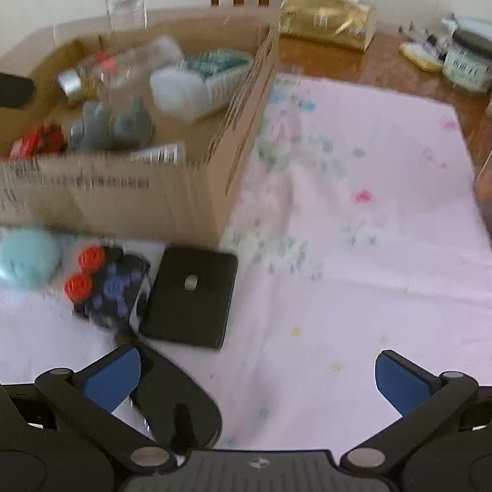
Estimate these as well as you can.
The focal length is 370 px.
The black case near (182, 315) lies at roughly 21.4 centimetres from the camera.
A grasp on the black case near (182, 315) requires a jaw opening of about 5.0 centimetres.
